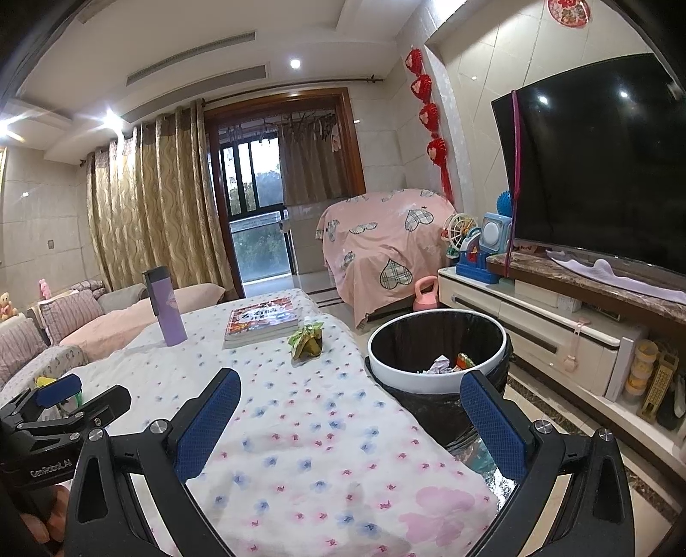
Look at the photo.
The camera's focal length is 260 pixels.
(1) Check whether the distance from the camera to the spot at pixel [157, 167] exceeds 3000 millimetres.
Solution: nope
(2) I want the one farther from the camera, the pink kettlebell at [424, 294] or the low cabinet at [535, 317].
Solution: the pink kettlebell
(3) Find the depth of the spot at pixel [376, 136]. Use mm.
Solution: 2290 millimetres
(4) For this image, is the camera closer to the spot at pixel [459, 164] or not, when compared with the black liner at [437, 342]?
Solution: nope
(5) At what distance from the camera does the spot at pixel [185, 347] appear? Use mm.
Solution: 521 millimetres
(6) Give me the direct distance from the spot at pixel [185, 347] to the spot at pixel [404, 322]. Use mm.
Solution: 485 millimetres
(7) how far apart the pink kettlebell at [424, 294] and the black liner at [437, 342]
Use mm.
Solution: 1249 millimetres
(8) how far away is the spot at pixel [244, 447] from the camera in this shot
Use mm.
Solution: 237 millimetres
